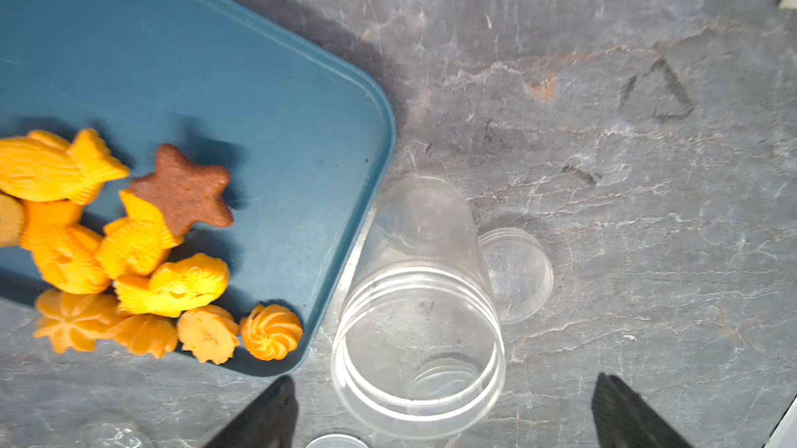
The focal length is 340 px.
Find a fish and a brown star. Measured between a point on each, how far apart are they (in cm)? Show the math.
Fish: pixel (43, 169), depth ≈ 19.2 cm
Brown star: pixel (183, 188), depth ≈ 19.8 cm
Gap in the image plane ≈ 7.4 cm
Depth gap = 19.8 − 19.2 = 0.6 cm
Straight-line distance = √(gap in the image plane² + depth gap²) = √(7.4² + 0.6²) = 7.4 cm
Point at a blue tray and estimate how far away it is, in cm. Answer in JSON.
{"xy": [94, 39], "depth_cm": 18.6}
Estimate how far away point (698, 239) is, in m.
0.256
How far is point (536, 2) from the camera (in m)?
0.196
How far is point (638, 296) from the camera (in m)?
0.270
